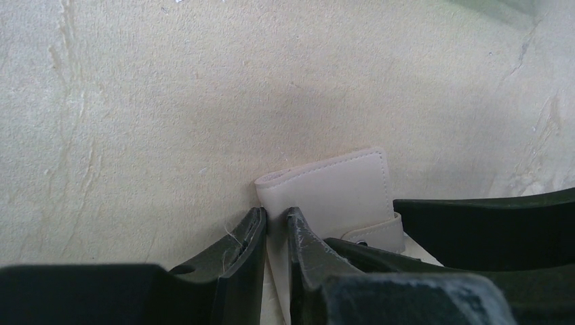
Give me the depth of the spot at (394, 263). It's about 10.6 centimeters away.
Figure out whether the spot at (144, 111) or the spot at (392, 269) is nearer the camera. The spot at (392, 269) is nearer.
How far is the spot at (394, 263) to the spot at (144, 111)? Roughly 12.2 centimeters in a straight line.
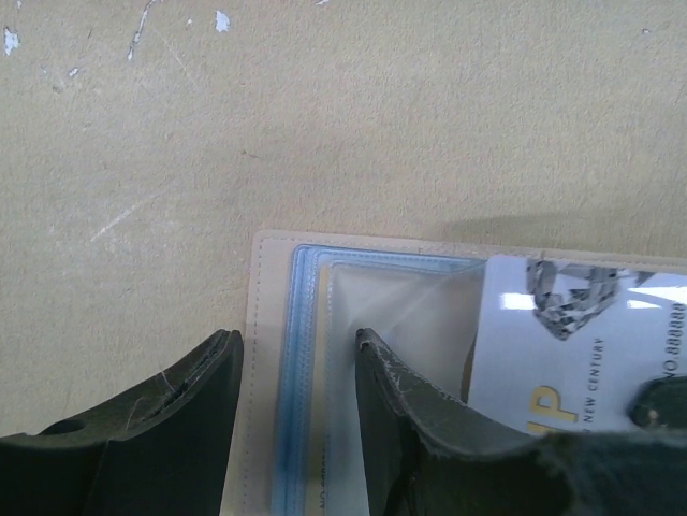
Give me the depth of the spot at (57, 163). It's about 15.2 centimeters away.
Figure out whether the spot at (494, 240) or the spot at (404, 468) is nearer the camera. The spot at (404, 468) is nearer.
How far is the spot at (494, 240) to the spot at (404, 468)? Roughly 11.7 centimeters in a straight line.
